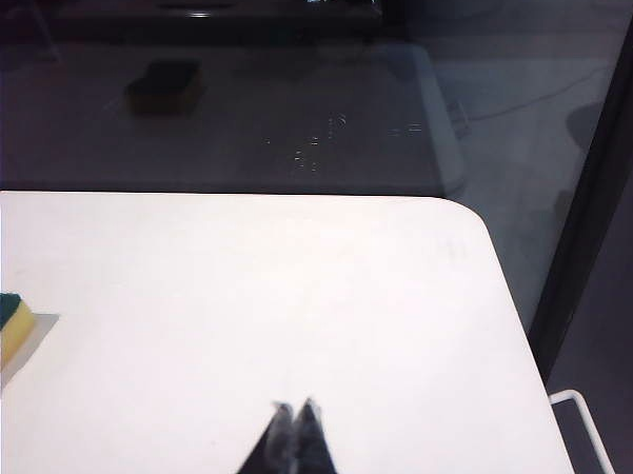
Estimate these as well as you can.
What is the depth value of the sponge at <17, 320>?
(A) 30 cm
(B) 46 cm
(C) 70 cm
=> (A)
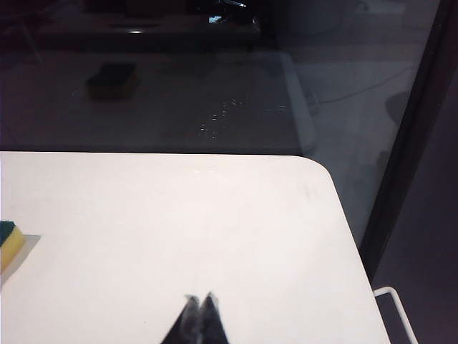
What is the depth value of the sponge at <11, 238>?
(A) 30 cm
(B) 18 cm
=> (A)
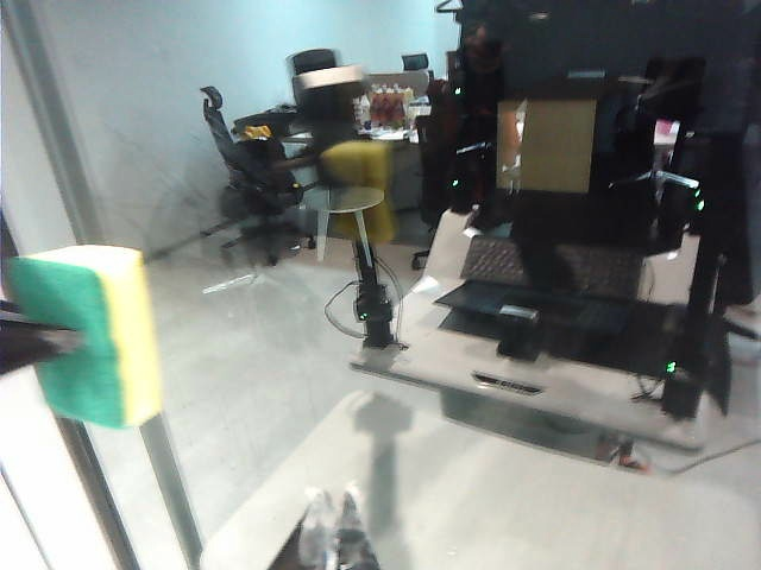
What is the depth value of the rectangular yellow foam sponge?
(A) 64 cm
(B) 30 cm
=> (B)
